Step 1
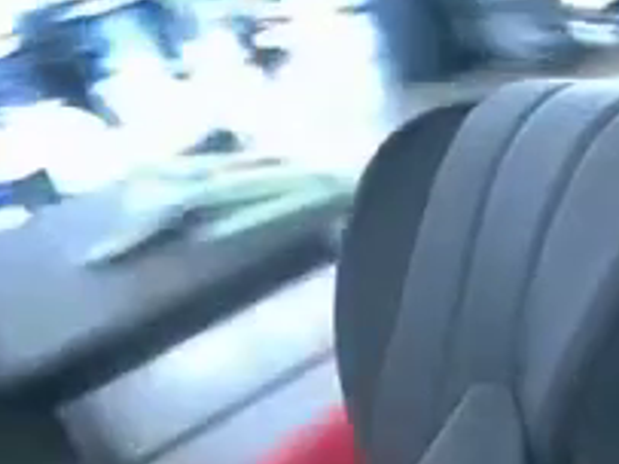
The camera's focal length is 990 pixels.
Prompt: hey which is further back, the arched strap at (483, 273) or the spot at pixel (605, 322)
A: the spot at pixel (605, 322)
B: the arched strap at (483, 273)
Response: B

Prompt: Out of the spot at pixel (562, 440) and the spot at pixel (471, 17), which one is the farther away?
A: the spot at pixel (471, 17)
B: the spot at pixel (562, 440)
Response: A

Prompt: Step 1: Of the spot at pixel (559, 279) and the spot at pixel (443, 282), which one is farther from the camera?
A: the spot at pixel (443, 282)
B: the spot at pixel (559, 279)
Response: A

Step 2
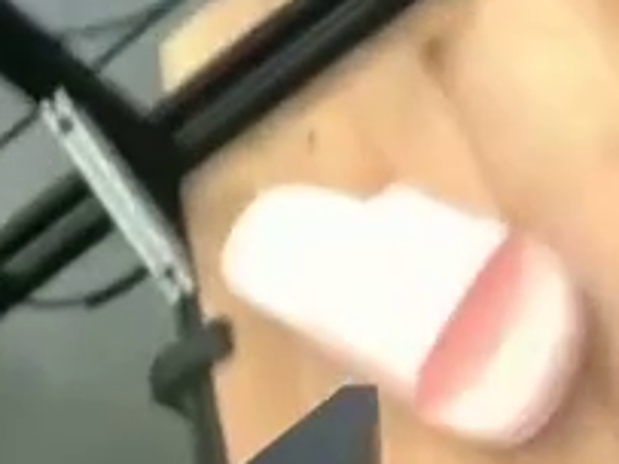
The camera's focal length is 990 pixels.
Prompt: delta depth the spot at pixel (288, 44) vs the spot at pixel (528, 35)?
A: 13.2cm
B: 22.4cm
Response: A

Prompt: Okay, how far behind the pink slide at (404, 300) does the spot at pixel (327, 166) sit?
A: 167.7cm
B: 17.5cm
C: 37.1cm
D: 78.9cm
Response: B

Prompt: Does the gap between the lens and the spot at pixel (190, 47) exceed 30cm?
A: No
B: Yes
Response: B

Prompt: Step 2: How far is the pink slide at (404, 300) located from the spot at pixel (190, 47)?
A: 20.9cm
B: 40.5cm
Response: B

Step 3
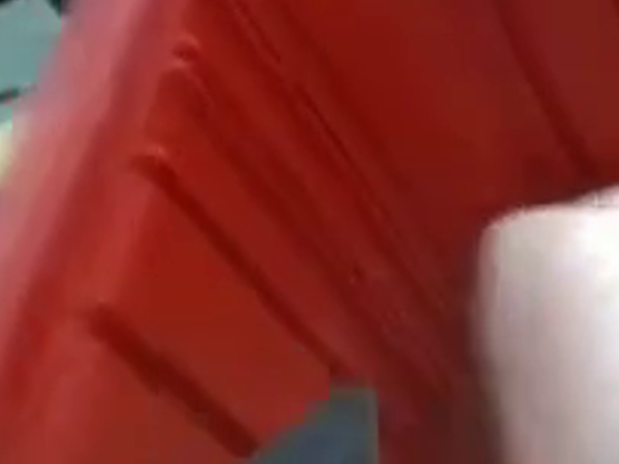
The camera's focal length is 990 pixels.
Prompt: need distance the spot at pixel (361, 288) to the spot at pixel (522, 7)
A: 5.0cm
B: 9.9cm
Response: B

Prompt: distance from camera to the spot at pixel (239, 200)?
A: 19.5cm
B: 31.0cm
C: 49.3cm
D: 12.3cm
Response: A

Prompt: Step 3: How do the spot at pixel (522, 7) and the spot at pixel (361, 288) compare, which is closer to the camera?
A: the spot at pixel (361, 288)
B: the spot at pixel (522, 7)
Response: A

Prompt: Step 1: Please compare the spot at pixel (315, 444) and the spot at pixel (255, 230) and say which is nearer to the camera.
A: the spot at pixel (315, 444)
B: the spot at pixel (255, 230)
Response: A

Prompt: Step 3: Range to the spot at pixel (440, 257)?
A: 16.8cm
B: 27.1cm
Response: B

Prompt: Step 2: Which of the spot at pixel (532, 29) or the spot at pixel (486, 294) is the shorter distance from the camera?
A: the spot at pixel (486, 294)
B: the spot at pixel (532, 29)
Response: A

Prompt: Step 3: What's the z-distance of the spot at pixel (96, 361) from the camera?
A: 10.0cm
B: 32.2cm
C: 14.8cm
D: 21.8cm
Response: C

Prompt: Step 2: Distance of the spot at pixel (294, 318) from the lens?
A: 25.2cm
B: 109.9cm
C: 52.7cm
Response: C

